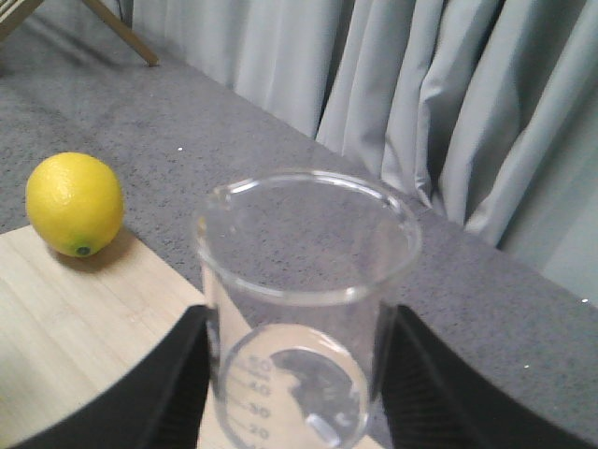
### Am I right that pixel [420, 401] is closer to the camera than pixel [166, 125], or not?
Yes.

### Am I right that pixel [40, 37] is closer to the camera than pixel [248, 339], or not?
No.

### Am I right that pixel [97, 232] is closer to the camera than pixel [168, 222], or not?
Yes.

### distance from camera to pixel [298, 342], in centimetres? Write numbers in words.
Ten centimetres.

### What distance is there between pixel [97, 232] and pixel [166, 125], in centimetres? Write numbers in words.
Thirty-one centimetres.

